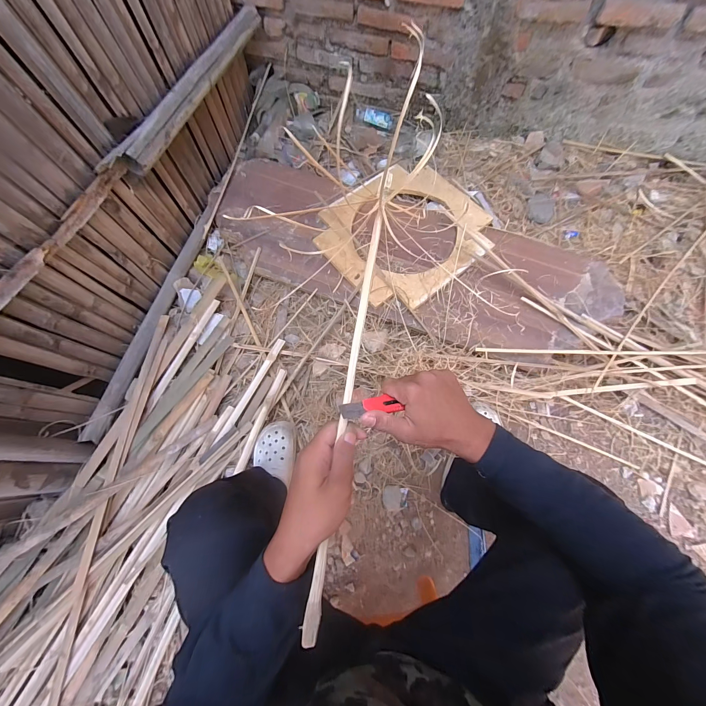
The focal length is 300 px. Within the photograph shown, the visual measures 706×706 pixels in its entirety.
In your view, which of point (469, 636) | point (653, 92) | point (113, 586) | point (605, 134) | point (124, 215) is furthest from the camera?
point (605, 134)

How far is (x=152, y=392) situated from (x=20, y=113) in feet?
1.903

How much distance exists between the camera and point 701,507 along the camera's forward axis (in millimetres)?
734

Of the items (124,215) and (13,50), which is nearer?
(13,50)

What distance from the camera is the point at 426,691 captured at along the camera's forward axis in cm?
35.5

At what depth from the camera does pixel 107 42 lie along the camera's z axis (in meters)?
0.626

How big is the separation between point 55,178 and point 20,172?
54 millimetres

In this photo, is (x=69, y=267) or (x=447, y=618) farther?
(x=69, y=267)

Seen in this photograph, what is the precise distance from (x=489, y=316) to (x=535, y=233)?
1.239 feet

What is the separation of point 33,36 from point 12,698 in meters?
1.212

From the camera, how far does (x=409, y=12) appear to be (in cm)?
88.7

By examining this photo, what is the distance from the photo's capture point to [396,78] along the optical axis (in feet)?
3.393

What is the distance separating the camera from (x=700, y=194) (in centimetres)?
101.9

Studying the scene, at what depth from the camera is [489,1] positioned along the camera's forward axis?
82.3 centimetres

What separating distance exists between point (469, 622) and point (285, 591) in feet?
0.995

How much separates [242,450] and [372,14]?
52.49 inches

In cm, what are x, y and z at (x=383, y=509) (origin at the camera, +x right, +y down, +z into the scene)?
(7.7, 39.0, 74.8)

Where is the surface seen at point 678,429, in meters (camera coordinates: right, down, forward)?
(0.849, 0.200, 0.781)

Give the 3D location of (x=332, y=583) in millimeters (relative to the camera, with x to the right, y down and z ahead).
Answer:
(-49, 535, 697)

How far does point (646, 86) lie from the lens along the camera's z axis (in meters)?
0.928

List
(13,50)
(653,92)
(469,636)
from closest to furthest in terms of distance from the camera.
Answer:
(469,636) → (13,50) → (653,92)

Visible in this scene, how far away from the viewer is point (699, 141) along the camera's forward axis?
1018 mm

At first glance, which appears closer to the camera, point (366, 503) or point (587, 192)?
point (366, 503)
